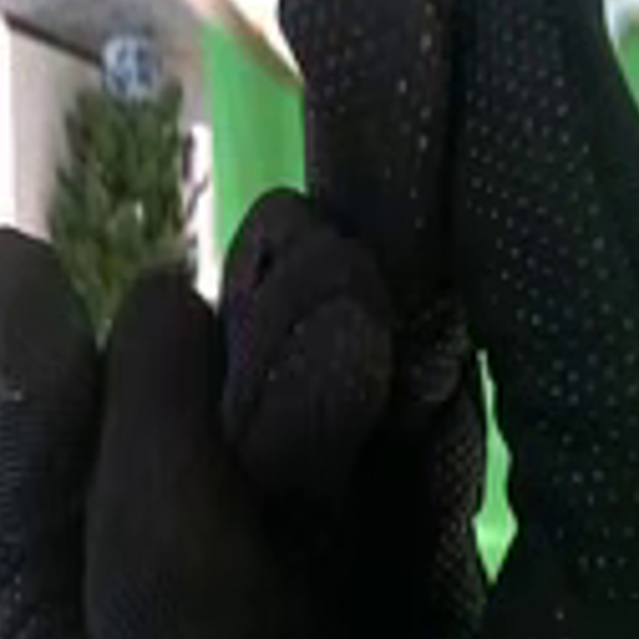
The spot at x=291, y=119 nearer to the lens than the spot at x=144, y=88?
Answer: yes
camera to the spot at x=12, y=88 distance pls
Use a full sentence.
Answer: The photo places the spot at x=12, y=88 at a depth of 2.71 metres.
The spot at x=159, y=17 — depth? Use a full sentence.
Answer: The distance between the lens and the spot at x=159, y=17 is 2.83 metres.
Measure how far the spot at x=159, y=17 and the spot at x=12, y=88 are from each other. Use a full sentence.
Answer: The direct distance between the spot at x=159, y=17 and the spot at x=12, y=88 works out to 0.76 metres.
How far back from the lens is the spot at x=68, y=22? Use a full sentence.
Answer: The spot at x=68, y=22 has a depth from the camera of 2.76 metres.
